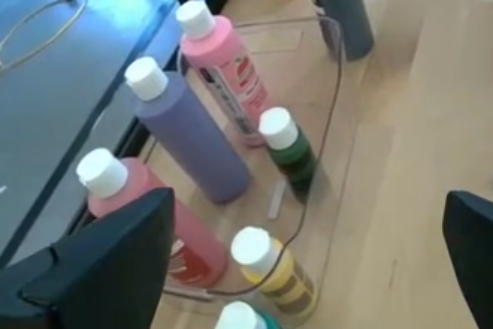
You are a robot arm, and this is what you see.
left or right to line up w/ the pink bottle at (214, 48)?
left
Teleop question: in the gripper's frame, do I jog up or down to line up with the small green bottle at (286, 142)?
down
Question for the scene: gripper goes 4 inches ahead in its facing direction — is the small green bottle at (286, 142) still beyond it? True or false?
true
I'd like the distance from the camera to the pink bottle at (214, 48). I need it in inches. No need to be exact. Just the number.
16
